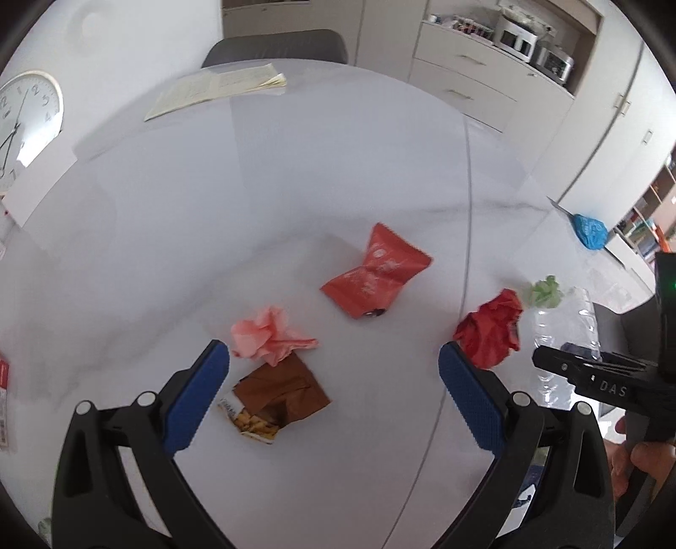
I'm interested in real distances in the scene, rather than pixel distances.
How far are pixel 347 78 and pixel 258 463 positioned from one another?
0.68m

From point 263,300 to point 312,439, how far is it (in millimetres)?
109

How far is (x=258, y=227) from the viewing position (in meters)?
0.23

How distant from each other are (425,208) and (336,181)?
101 mm

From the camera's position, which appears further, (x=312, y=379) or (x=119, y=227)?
(x=119, y=227)

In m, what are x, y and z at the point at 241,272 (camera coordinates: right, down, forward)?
(-0.075, -0.003, 0.205)

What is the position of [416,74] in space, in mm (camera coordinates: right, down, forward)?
(584, -1406, 1343)

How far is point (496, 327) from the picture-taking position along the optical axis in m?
0.16

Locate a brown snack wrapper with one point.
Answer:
(278, 392)

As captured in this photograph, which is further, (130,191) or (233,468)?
(130,191)

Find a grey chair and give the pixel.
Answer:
[275, 46]

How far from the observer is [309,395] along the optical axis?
0.496 feet

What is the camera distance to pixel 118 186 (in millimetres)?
249

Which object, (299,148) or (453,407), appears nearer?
(453,407)

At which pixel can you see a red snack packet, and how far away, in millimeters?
(375,272), 188 millimeters

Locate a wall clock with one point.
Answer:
(25,123)

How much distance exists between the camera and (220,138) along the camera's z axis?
305 mm

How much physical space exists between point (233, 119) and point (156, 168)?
147 millimetres

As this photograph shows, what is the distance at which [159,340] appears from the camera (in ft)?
0.55

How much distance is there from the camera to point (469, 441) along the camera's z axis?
0.490 ft

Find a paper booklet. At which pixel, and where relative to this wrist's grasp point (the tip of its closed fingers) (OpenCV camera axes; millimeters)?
(215, 91), offset (-247, -423, 273)

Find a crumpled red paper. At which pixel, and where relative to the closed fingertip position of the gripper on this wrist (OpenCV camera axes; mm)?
[490, 333], offset (112, 7, 28)

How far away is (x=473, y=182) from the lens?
305 mm
